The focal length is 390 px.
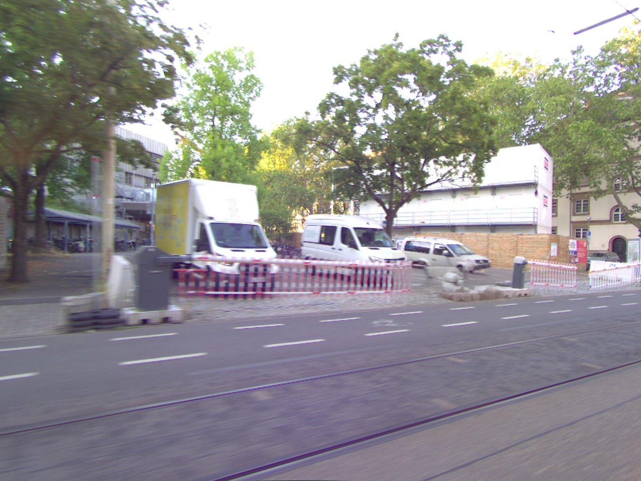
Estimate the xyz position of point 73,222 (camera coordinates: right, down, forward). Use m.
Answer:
(-19.96, -1.38, 31.12)

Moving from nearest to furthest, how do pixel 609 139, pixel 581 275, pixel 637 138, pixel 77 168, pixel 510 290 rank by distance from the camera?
pixel 510 290 < pixel 77 168 < pixel 581 275 < pixel 609 139 < pixel 637 138

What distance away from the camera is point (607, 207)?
44.2 meters

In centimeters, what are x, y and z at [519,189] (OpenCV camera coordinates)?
(1463, -360, 2984)

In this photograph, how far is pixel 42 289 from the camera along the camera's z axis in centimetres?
926

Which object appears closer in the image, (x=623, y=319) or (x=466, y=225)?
(x=623, y=319)

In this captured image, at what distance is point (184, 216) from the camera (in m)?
12.2

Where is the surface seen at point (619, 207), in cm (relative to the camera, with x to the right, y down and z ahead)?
(3370, -356, 4594)

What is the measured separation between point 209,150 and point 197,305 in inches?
730

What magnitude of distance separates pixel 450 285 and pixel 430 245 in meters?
5.59

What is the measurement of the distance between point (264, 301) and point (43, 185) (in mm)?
16733

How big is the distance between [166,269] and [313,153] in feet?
37.8

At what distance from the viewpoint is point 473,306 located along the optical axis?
31.4 feet

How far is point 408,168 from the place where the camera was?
18342 mm

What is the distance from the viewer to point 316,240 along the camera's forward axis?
16872mm

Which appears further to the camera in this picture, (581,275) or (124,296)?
(581,275)

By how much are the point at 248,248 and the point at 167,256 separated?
3.26 meters

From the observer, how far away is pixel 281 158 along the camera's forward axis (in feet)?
222

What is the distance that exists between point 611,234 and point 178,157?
45.2 meters

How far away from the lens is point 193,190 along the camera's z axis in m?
11.8

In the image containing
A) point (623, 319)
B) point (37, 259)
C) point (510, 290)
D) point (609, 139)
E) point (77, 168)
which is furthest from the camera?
point (609, 139)

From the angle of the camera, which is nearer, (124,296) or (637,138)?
(124,296)

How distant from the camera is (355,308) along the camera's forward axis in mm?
8730
